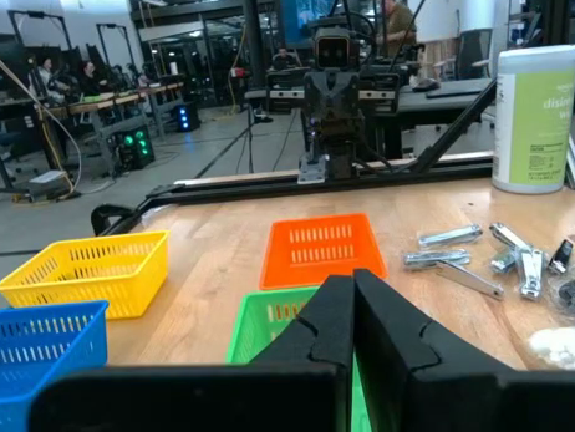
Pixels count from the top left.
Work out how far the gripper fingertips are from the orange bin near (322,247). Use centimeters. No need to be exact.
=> ~38 cm
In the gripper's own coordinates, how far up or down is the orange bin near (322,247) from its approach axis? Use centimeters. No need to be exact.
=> down: 15 cm
